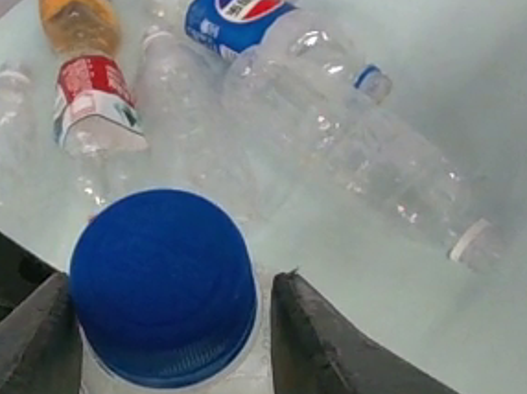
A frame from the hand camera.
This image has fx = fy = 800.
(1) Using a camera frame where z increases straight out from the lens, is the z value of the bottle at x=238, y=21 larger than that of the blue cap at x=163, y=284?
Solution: yes
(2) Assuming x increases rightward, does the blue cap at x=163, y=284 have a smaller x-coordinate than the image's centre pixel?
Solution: yes
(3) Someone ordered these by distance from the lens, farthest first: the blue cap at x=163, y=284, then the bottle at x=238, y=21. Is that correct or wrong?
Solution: wrong
